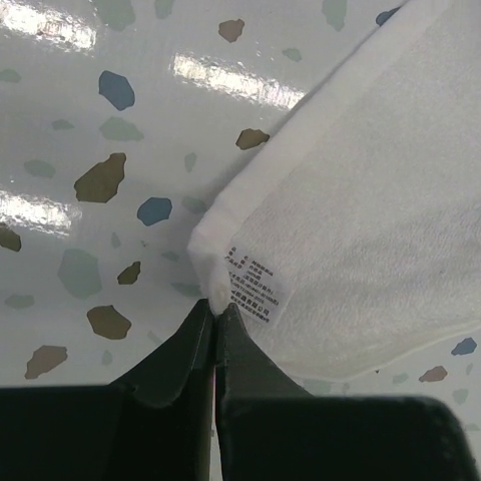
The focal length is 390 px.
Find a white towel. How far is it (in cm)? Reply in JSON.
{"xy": [396, 205], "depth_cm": 20.6}
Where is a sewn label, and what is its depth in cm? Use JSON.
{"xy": [263, 295], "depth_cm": 20.1}
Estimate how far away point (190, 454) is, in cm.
6.2
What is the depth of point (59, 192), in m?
0.16
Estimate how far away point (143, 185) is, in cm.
16.8
